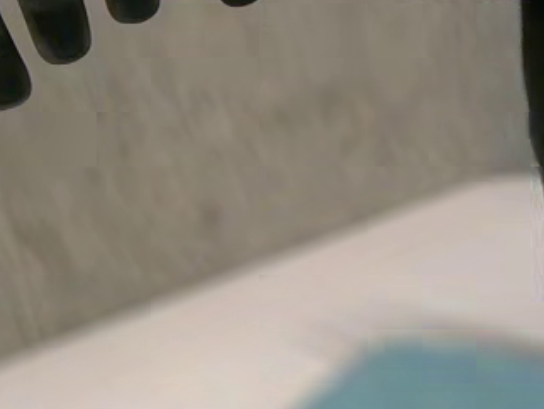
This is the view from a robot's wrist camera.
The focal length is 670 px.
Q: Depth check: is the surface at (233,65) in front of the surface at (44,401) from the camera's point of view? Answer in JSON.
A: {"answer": false}
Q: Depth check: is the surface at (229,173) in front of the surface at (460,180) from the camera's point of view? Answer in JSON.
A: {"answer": true}
